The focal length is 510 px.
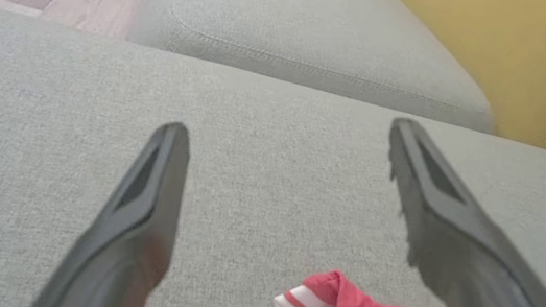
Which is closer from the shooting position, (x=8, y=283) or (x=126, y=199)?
(x=126, y=199)

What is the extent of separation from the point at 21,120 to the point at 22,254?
0.111 meters

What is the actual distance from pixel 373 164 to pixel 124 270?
14.14 inches

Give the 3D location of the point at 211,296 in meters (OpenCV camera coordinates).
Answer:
(-0.031, 0.070, 0.274)

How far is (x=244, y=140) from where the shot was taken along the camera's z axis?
15.39 inches

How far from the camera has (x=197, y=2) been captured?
69.3 centimetres

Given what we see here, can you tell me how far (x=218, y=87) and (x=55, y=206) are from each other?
0.201m

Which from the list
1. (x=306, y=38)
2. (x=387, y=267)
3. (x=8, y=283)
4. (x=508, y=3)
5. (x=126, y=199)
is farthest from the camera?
(x=508, y=3)

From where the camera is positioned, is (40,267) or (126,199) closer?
(126,199)

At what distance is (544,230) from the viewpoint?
1.409 feet

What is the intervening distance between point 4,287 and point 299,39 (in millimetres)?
527

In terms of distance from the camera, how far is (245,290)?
0.929ft

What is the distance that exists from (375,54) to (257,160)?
0.425 metres

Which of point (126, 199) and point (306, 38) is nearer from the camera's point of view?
point (126, 199)

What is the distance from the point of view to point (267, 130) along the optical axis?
414mm

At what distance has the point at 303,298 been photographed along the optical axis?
0.256 m

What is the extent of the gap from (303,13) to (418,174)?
27.25 inches

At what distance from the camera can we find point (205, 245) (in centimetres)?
29.7

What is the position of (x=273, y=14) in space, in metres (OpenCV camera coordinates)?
(0.000, -0.201, 0.714)

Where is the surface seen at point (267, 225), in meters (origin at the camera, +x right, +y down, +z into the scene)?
(-0.003, 0.043, 0.325)

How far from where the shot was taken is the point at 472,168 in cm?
47.6

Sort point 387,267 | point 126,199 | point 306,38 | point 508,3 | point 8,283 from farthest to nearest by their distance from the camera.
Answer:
point 508,3 > point 306,38 > point 387,267 > point 8,283 > point 126,199

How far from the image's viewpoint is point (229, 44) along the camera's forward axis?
25.65 inches
